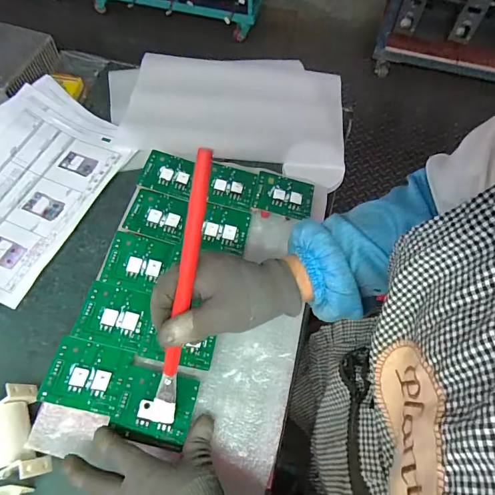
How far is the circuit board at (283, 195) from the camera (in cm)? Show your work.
Edges: (255, 188), (312, 203)
True size ~ 8.3 cm
Size in pixels = sqrt((312 - 255)**2 + (203 - 188)**2) = 59 px
Focal length ~ 370 px
Distance from the camera = focal length * true size / size in pixels = 370 * 8.3 / 59 = 52.1 cm
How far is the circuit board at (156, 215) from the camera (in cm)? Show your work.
Edges: (126, 210), (184, 225)
True size ~ 8.3 cm
Size in pixels = sqrt((184 - 126)**2 + (225 - 210)**2) = 60 px
Distance from the camera = focal length * true size / size in pixels = 370 * 8.3 / 60 = 51.2 cm
